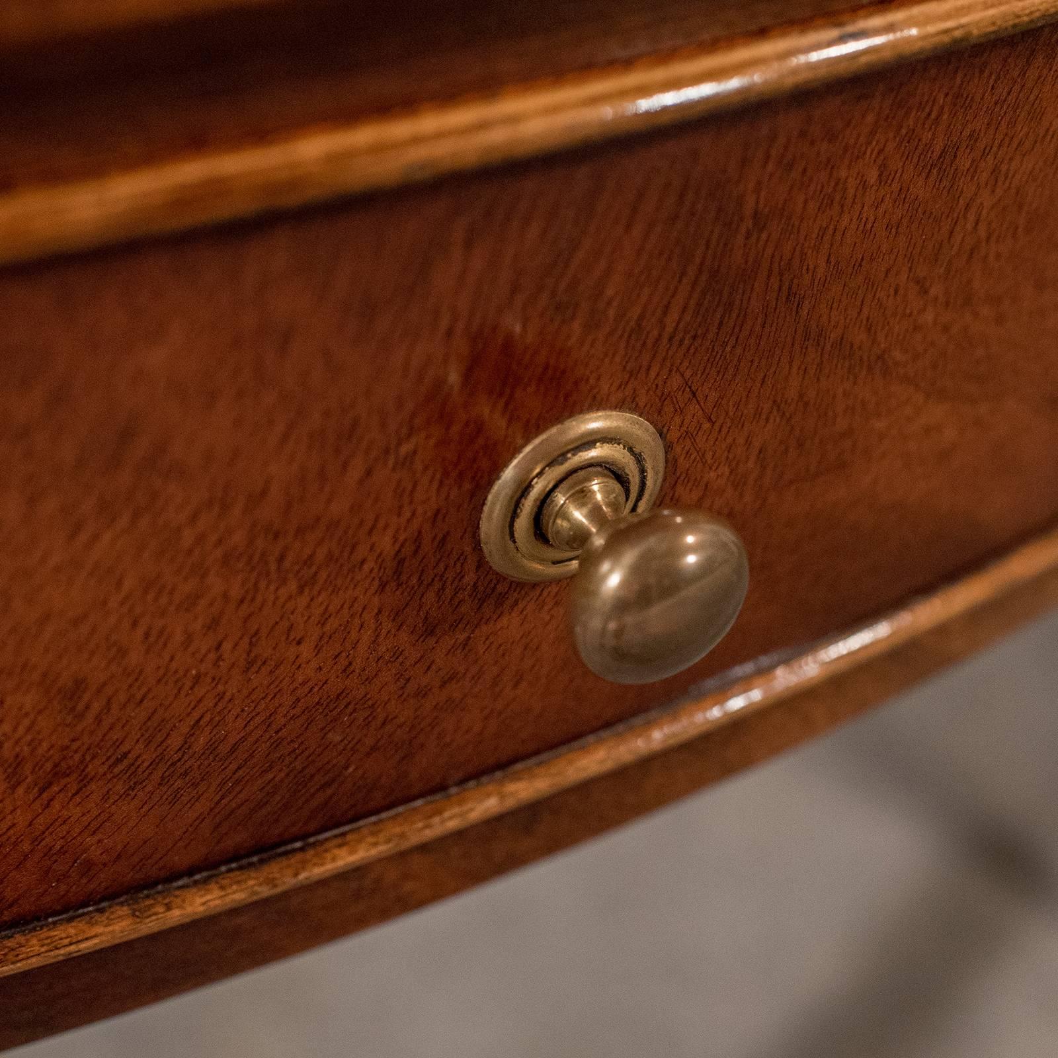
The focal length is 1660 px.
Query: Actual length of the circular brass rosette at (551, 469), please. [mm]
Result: 25 mm.
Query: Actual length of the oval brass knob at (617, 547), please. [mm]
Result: 32 mm.
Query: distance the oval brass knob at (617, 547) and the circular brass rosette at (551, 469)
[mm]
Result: 15 mm.
